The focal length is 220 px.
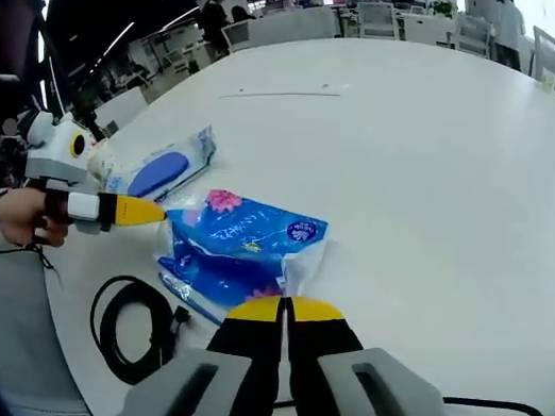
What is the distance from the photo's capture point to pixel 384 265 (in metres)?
0.150

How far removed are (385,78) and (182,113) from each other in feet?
1.543

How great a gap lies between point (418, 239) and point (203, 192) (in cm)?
23.0

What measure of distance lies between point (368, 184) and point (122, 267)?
11.27 inches

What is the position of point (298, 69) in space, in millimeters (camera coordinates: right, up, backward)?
(50, 343, -481)

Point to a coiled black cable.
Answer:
(134, 328)

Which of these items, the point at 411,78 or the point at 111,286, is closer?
the point at 111,286

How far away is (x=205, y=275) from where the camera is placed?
0.577ft

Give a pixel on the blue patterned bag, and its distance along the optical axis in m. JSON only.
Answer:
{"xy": [240, 253], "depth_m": 0.162}

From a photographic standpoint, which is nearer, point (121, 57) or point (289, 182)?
point (289, 182)

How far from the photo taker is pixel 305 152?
0.838 feet

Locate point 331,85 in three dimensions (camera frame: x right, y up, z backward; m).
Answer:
(0.100, 0.230, -0.369)

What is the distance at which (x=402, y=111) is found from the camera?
267mm

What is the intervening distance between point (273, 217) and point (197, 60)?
4461 millimetres

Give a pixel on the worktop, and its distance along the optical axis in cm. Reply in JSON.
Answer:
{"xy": [432, 152], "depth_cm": 20.4}

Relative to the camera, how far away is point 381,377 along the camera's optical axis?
46 mm

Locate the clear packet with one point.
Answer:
(161, 171)

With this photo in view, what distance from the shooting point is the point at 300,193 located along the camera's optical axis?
0.217 meters

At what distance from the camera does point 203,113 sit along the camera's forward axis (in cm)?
43.2

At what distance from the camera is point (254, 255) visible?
0.158m

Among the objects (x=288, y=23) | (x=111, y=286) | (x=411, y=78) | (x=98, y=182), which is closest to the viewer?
(x=111, y=286)
